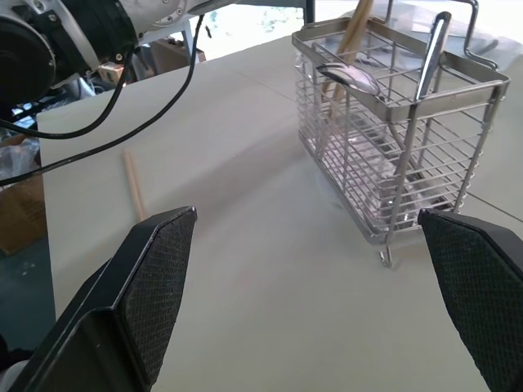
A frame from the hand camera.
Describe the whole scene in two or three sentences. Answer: A metal wire basket holding shiny metal utensils and a wooden one stands on a pale tabletop, with a thin light-brown stick lying on the table to its left. Two black gripper fingers reach in from the bottom corners, and part of a white and black robot arm with dark cables shows at the upper left. Some brown boxes are visible beyond the edge of the table.
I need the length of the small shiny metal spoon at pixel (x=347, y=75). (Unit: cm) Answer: My estimate is 4.0 centimeters.
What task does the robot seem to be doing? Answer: Sorting utensils into a basket
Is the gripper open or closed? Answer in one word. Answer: Open
